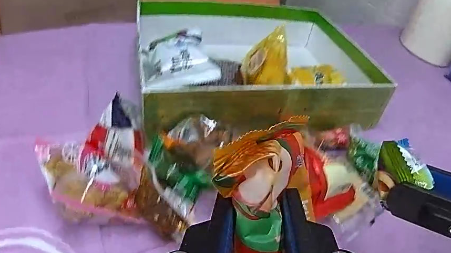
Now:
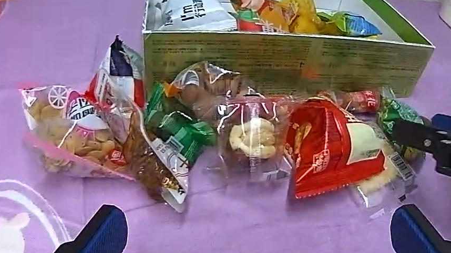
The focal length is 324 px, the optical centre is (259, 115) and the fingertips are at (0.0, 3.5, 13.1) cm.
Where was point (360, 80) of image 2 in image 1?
[331, 119]
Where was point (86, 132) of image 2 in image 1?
[104, 186]
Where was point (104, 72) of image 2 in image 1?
[108, 126]
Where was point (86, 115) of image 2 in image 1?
[101, 170]
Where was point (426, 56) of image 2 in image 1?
[389, 94]
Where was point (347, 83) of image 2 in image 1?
[320, 122]
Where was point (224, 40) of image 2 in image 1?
[214, 95]
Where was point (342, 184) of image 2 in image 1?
[321, 216]
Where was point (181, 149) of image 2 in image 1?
[185, 194]
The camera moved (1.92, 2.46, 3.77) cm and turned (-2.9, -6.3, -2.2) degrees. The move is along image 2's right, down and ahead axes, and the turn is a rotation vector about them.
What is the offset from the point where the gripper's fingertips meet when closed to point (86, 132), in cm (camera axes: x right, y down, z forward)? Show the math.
Same point in image 1: (104, 186)
Lens distortion: large, but it has little effect on this depth
Without the rotation = (104, 186) rotated by (2.9, 6.3, 2.2) degrees = (145, 161)
Disparity in x = 145 - 86 = 59 px
Pixels from centre = 145 - 259 = -114 px
Depth = (focal length · move right - pixels from centre · move ahead) / disparity = (324 · 1.92 - (-114) · 3.77) / 59 = (622.08 - (-429.78)) / 59 = 1051.86 / 59 = 17.8 cm
Right of the camera ≈ -10.5 cm
Down from the camera ≈ 1.1 cm
From the fingertips = (right, down, depth) - fingertips = (-10.5, 1.1, 17.8) - (0.0, 3.5, 13.1) = (-10.5, -2.4, 4.7) cm
If I closed now, would that point be between the fingertips? no
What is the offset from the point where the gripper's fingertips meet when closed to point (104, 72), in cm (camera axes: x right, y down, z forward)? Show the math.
Same point in image 1: (108, 126)
Lens distortion: large, but it has little effect on this depth
Without the rotation = (108, 126) rotated by (2.9, 6.3, 2.2) degrees = (149, 105)
Disparity in x = 149 - 104 = 45 px
Pixels from centre = 149 - 259 = -110 px
Depth = (focal length · move right - pixels from centre · move ahead) / disparity = (324 · 1.92 - (-110) · 3.77) / 45 = (622.08 - (-414.7)) / 45 = 1036.78 / 45 = 23.0 cm
Right of the camera ≈ -12.0 cm
Down from the camera ≈ -3.3 cm
From the fingertips = (right, down, depth) - fingertips = (-12.0, -3.3, 23.0) - (0.0, 3.5, 13.1) = (-12.0, -6.8, 9.9) cm
If I closed now, would that point be between the fingertips? no
